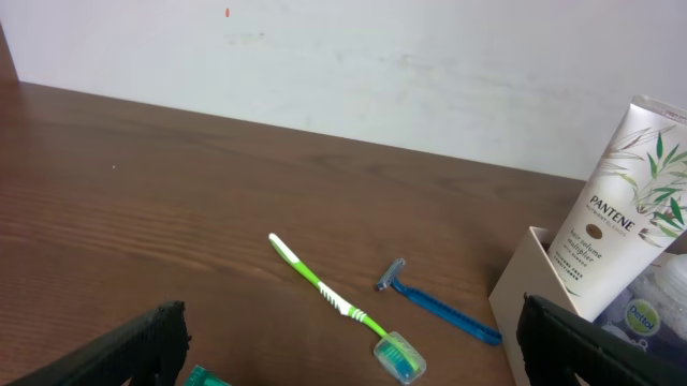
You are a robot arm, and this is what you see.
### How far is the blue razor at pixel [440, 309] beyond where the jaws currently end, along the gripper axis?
0.168 m along the approach axis.

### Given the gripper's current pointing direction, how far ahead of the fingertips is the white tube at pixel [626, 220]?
Something like 0.126 m.

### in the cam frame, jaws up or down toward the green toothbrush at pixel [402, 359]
Down from the camera's view.

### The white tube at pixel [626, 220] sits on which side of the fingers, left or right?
Right, I think.

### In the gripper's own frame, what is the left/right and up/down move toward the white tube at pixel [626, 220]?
Move 0.185 m right and 0.044 m down.

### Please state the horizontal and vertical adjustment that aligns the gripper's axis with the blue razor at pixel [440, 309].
Move 0.086 m right and 0.163 m down.

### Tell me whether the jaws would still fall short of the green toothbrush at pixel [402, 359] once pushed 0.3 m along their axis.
No.

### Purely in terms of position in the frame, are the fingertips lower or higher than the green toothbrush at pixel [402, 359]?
In the frame, the fingertips appear higher than the green toothbrush at pixel [402, 359].

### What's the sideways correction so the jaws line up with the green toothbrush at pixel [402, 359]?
Maybe 0.042 m right.

